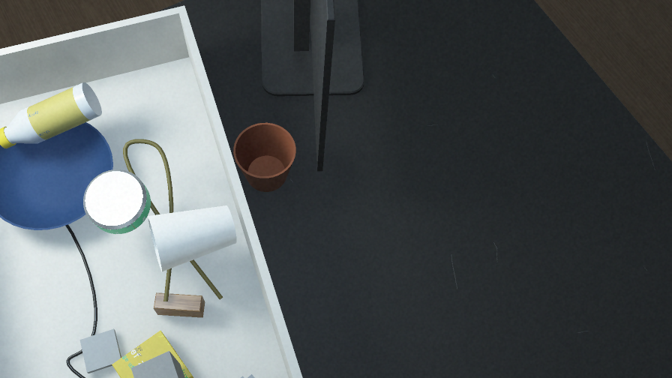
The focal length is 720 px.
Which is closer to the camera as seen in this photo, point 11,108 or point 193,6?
point 11,108

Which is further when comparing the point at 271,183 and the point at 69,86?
the point at 69,86

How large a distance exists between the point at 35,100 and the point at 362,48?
542 millimetres

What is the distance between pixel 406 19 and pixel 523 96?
24.4 cm

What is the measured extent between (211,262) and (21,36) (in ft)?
4.52

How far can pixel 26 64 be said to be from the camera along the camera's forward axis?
1088 millimetres

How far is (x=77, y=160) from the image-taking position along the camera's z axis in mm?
1109

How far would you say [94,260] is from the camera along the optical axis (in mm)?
1055

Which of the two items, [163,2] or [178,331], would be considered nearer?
[178,331]

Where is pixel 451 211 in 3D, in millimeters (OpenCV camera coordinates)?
(180, 34, 1120)

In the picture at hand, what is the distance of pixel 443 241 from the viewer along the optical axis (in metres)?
1.10

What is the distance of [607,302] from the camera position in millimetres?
1073

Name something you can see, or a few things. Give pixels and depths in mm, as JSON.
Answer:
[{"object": "tile", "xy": [100, 350], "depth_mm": 991}, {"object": "block", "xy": [179, 305], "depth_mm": 998}, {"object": "cup", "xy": [190, 235], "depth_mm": 950}]

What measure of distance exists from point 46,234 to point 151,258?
160mm

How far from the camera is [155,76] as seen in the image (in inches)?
46.74

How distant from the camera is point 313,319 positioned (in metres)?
1.04

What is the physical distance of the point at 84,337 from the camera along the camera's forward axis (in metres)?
1.01

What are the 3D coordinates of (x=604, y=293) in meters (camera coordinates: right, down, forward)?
(0.401, 0.156, 1.079)
